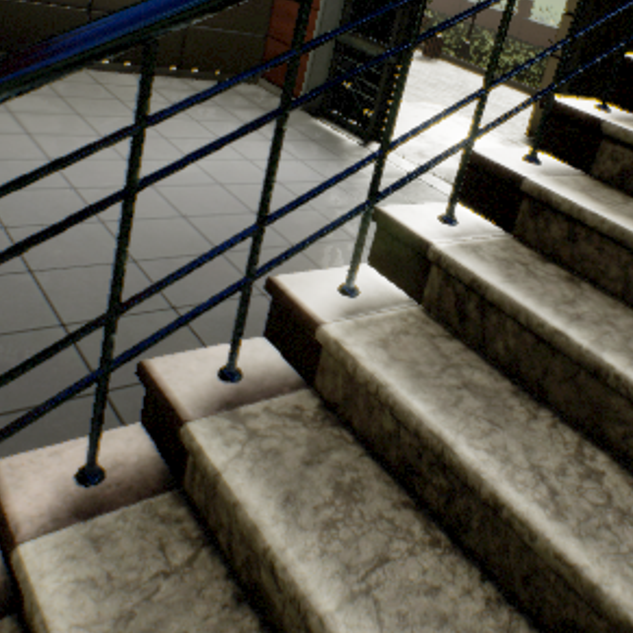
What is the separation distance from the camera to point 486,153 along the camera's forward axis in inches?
74.7

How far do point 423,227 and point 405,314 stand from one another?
9.2 inches

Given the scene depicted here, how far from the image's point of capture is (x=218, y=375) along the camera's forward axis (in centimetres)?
168

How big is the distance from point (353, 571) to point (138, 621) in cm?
38

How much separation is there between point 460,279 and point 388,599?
27.1 inches

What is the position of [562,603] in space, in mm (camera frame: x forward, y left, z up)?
(1201, -411, -460)

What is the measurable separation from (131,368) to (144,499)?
1.60 meters

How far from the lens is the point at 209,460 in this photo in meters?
1.46

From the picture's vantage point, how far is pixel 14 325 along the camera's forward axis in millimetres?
3253

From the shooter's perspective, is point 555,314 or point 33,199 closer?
point 555,314

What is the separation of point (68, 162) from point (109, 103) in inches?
219

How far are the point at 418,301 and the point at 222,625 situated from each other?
81 cm

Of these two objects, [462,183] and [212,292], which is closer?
[462,183]

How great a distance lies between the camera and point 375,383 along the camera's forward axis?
1472 mm

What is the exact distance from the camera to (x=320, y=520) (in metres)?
1.37

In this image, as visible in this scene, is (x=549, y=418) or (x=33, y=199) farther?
(x=33, y=199)

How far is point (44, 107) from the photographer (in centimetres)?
584

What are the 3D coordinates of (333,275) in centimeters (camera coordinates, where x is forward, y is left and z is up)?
(184, -5, 12)

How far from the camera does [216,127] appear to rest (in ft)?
20.9

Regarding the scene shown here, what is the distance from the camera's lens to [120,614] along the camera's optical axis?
1.37m

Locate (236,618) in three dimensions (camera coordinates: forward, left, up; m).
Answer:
(1.40, 0.13, -0.52)

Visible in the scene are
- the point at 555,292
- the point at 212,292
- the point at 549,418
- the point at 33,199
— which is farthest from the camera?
the point at 33,199

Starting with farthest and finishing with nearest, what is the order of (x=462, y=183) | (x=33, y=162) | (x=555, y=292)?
(x=33, y=162)
(x=462, y=183)
(x=555, y=292)
